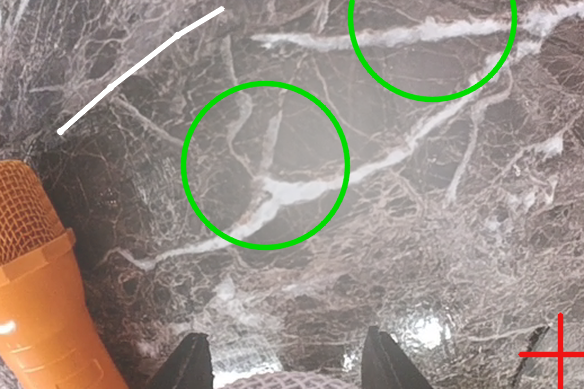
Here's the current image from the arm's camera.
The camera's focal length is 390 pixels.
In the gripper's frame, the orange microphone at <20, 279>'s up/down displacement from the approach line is 1.9 cm up.
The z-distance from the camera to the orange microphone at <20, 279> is 8.6 cm.
